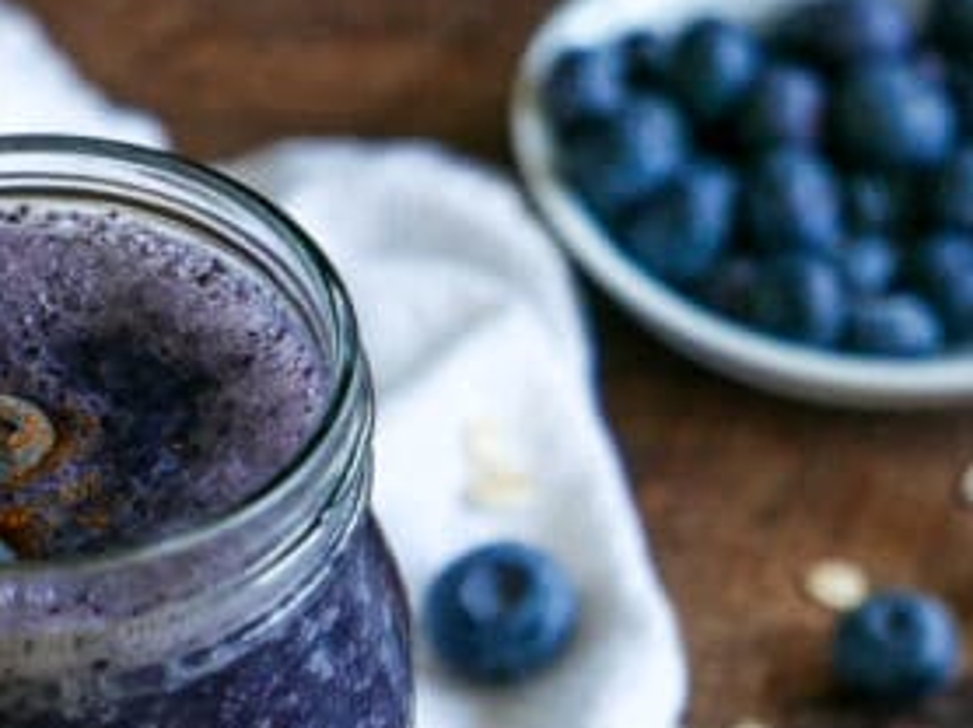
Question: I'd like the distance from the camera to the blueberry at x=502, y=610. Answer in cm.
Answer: 48.3 cm

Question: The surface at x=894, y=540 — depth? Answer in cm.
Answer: 51.1 cm

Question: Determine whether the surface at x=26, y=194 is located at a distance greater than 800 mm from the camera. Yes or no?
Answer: no

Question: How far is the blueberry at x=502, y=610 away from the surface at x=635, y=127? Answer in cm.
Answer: 7.9 cm

